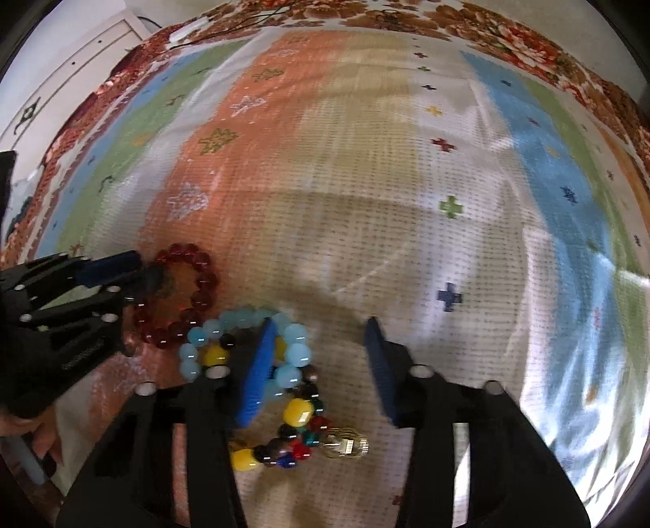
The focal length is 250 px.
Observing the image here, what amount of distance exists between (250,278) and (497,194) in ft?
0.57

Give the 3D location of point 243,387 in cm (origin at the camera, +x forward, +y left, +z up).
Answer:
(7.0, 2.6, -3.9)

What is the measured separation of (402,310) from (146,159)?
0.28 m

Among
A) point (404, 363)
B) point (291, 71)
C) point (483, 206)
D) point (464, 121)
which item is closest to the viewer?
point (404, 363)

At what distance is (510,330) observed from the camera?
0.11 m

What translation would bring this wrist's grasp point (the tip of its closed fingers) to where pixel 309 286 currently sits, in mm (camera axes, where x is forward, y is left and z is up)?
(3, 9, 26)

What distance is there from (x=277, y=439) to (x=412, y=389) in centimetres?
7.0

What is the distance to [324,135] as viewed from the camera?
177mm

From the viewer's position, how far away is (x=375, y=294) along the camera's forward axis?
0.416 feet

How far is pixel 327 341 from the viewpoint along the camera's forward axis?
0.12 meters

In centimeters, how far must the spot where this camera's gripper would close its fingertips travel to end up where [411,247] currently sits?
6.7

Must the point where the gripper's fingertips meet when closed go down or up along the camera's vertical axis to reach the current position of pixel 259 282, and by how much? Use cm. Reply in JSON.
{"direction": "up", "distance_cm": 2.7}

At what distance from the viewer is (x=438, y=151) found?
15.9 cm

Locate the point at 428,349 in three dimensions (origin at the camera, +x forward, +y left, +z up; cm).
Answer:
(11.3, -5.2, -4.2)

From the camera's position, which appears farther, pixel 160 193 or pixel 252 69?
pixel 252 69

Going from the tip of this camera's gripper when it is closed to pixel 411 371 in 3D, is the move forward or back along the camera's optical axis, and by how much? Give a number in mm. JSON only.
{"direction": "back", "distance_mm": 54}

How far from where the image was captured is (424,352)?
112 mm

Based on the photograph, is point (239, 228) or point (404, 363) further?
point (239, 228)

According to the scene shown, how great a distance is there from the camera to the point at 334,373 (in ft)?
0.38

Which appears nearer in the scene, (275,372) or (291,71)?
(275,372)

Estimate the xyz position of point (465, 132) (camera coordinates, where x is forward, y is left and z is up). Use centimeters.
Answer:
(16.8, -12.2, 11.6)

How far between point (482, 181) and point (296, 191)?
5.18 inches

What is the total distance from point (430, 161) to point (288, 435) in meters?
0.19

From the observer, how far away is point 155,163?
0.19 metres

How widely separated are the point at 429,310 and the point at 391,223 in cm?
5.5

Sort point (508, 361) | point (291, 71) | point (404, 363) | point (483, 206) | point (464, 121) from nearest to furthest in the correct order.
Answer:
point (404, 363), point (508, 361), point (483, 206), point (464, 121), point (291, 71)

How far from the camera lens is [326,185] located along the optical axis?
6.13 inches
